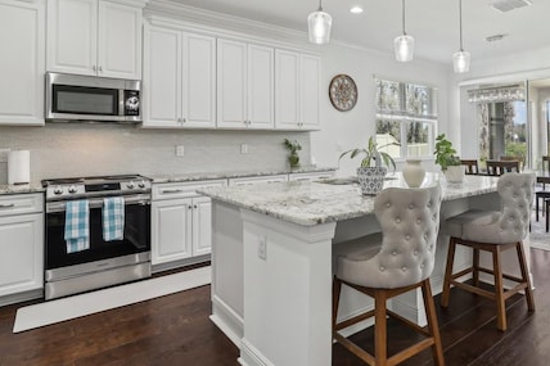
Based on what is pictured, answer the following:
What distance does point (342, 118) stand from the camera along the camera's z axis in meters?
5.62

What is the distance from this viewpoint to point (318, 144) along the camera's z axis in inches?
212

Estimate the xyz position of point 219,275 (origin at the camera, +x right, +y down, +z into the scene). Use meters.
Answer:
(-0.37, 0.63, 2.74)

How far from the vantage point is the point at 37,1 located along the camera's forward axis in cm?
331

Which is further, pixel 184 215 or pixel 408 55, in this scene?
pixel 184 215

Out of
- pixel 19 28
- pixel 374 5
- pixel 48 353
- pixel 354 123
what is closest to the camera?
pixel 48 353

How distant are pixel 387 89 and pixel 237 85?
121 inches

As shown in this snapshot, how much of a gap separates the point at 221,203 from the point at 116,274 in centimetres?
150

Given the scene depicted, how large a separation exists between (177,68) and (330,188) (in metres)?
2.26

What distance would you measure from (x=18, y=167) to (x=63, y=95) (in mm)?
692

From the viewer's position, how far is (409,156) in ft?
21.5

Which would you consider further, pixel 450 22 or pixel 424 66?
pixel 424 66

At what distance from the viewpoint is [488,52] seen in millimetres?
5868

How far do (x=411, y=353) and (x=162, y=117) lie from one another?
3127 mm

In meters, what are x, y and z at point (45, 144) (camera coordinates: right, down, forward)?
(-2.05, -0.37, 3.73)

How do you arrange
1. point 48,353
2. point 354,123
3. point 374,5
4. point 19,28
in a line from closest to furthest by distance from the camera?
point 48,353
point 19,28
point 374,5
point 354,123

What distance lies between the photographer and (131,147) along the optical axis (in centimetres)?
413

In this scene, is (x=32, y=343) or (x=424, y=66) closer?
(x=32, y=343)

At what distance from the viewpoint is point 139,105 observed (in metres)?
3.76

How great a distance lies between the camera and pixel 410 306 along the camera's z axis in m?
2.46

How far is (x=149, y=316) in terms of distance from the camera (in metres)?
2.93

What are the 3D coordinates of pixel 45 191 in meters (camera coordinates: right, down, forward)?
(-1.74, 0.05, 3.20)

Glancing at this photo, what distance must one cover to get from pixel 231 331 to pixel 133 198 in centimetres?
158
